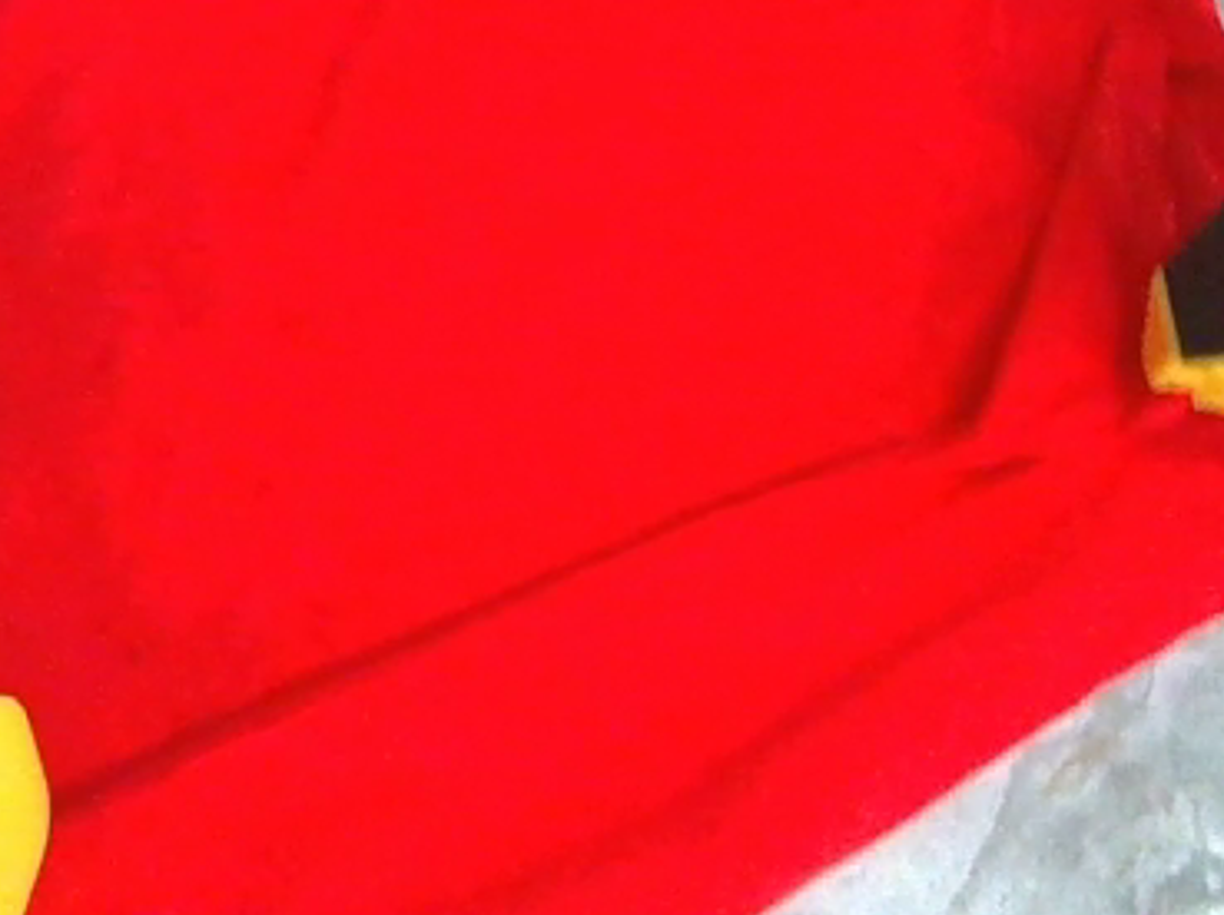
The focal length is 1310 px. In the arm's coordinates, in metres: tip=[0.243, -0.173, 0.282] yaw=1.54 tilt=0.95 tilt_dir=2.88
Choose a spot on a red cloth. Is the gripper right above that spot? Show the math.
Red cloth: at (452, 313)
Where the gripper would land: (327, 885)
Offset right in the picture ≈ 0.020 m
Offset up in the picture ≈ 0.155 m
Picture right, in the arm's axes = (cos(yaw), sin(yaw)) = (cos(1.54), sin(1.54)) = (0.031, 1.000)
Picture up, in the arm's axes = (-sin(yaw), cos(yaw)) = (-1.000, 0.031)
Move = offset right × picture right + offset up × picture up = 0.020 × (0.031, 1.000) + 0.155 × (-1.000, 0.031) = (-0.154, 0.025) m
New position = tip + move = (0.243, -0.173) + (-0.154, 0.025) = (0.089, -0.148) m
Distance to move = √((-0.154)² + 0.025²) = 0.156 m
Lined up (within 0.02 m)? 0.156 ≥ 0.02, so no
